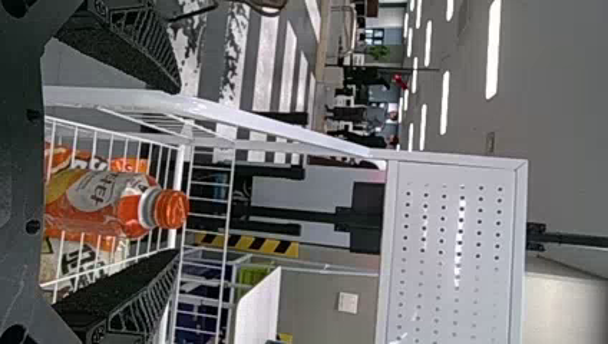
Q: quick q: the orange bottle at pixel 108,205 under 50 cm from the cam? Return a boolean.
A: True
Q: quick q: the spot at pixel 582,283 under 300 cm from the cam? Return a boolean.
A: True
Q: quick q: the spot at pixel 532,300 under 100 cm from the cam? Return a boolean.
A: False
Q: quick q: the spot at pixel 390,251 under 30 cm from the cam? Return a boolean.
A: False
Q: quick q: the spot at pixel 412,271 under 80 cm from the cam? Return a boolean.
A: True
